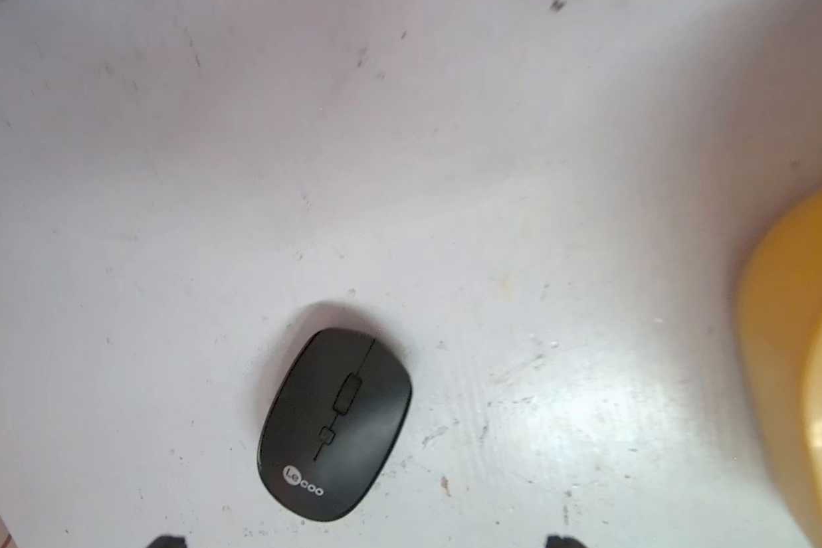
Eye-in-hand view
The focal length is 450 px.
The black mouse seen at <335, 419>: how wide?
~56 mm
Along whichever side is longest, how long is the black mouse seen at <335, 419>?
~88 mm
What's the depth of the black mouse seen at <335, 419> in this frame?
~195 mm
